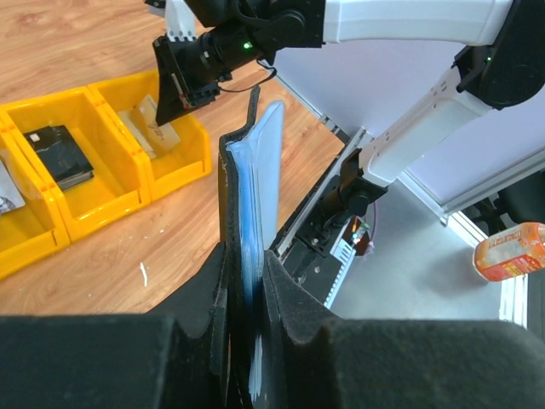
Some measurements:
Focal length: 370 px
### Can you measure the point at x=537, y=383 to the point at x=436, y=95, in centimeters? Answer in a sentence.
A string stretched from the point at x=537, y=383 to the point at x=436, y=95 would measure 52.3 centimeters.

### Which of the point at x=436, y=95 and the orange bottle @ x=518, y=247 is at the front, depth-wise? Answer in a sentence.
When the point at x=436, y=95 and the orange bottle @ x=518, y=247 are compared by distance to the camera, the closer is the point at x=436, y=95.

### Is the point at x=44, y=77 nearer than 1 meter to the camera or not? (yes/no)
Yes

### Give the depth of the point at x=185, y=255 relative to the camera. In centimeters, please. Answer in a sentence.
From the viewpoint of this photo, the point at x=185, y=255 is 53.5 centimeters away.

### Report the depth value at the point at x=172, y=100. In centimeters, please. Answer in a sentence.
In this image, the depth of the point at x=172, y=100 is roughly 51.7 centimeters.

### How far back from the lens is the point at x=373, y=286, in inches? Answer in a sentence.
Looking through the camera, the point at x=373, y=286 is about 27.6 inches away.

